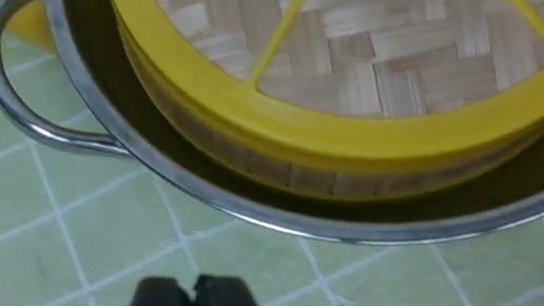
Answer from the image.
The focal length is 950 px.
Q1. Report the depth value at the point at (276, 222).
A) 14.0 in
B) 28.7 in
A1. A

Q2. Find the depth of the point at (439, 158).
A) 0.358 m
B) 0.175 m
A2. A

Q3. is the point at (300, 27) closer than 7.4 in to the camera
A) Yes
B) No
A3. B

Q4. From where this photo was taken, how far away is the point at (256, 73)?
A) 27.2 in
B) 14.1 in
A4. B

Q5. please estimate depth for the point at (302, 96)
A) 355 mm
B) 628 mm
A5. A

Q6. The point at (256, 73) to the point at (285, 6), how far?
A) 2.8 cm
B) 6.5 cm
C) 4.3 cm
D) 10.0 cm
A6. A

